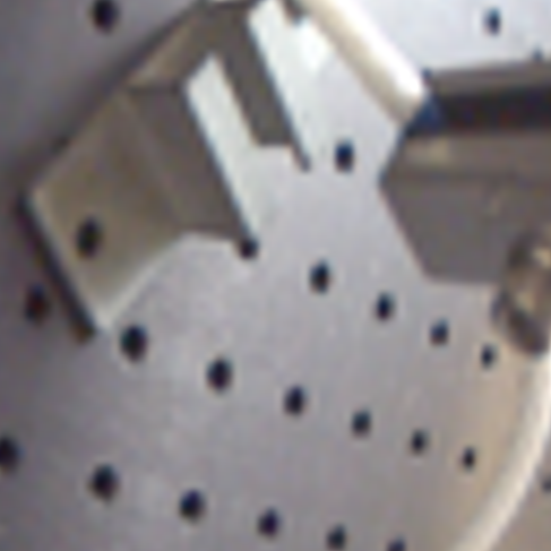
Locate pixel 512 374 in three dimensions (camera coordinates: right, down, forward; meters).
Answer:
(0.077, 0.025, 0.290)

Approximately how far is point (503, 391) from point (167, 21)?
15.0 centimetres

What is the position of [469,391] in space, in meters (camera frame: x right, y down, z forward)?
(0.060, 0.027, 0.277)

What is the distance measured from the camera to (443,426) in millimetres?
270

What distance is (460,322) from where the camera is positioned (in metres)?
0.272

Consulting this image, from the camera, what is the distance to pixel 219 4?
194 mm

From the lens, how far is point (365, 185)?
24.2 centimetres

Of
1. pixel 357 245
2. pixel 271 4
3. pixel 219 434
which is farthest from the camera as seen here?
pixel 357 245

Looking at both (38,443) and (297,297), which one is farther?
(297,297)

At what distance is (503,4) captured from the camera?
27.4 centimetres

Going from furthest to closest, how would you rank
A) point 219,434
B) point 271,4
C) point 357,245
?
point 357,245 → point 219,434 → point 271,4

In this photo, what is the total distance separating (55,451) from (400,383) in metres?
0.106

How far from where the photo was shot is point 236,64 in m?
0.191

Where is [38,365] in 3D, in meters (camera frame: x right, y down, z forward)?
(-0.050, 0.015, 0.186)

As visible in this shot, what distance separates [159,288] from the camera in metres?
0.204

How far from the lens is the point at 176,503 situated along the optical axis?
0.211 m

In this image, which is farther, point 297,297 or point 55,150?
point 297,297

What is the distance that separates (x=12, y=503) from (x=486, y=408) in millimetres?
157

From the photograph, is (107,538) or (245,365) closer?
(107,538)

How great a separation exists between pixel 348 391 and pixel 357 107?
0.188 ft

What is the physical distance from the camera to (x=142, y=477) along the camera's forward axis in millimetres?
205

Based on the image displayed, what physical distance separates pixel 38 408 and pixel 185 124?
55 mm

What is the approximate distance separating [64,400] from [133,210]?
34 mm
